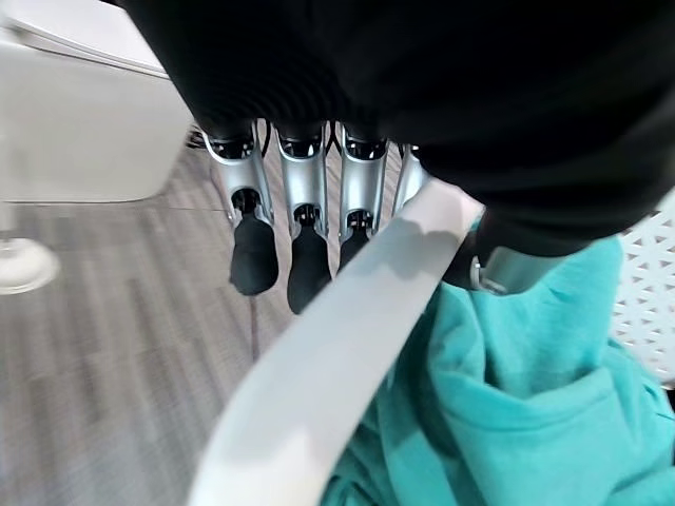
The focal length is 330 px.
- Could you estimate how far the point at column 229, row 115 is from the camera?
- 0.084 m.
- Depth reading at the point at column 33, row 295?
- 0.675 m.
- What's the camera's distance to the point at column 196, row 102?
- 0.080 m.
- Going by depth from the camera, is the point at column 233, row 96 the nearer one relative to the point at column 454, row 244?
- Yes.
- The point at column 355, row 112 vs the point at column 15, row 396: is the first one nearer the camera?
- Yes.
- Checking: how far is the point at column 15, row 396 from the point at column 33, row 295?
- 0.219 m.
